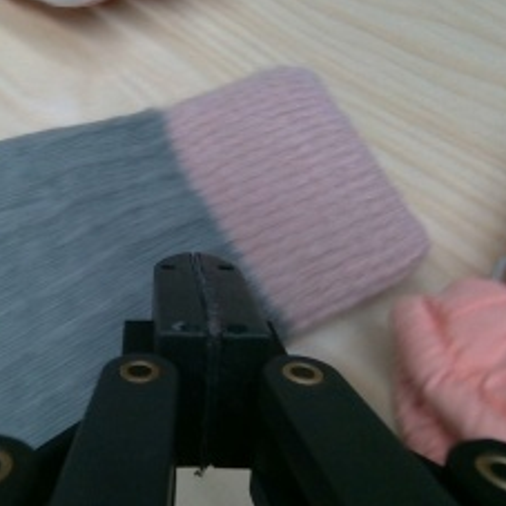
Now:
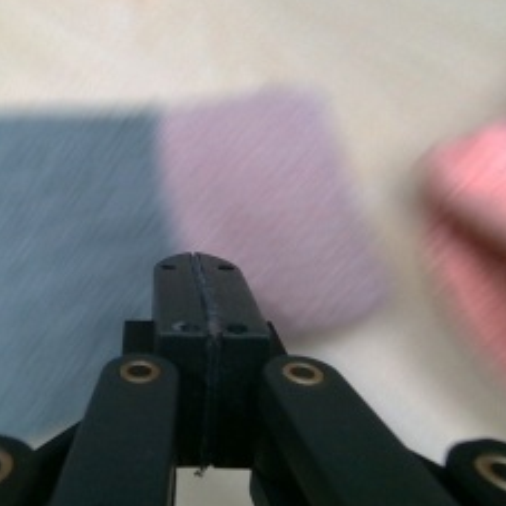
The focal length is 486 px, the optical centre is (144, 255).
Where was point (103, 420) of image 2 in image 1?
on the gripper
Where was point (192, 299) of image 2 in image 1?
on the gripper
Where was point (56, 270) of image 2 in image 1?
out of view
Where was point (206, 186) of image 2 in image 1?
hidden
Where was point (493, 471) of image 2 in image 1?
on the gripper
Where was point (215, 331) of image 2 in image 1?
on the gripper
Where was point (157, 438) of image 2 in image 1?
on the gripper
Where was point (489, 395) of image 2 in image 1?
out of view
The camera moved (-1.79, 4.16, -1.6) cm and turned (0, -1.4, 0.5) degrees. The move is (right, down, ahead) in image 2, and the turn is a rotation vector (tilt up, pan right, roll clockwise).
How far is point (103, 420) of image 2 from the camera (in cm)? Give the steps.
Same point in image 1: it moves with the camera, so can't triangulate
Depth ≈ 5.9 cm
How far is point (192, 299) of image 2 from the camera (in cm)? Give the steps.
Same point in image 1: it moves with the camera, so can't triangulate
Depth ≈ 8.4 cm
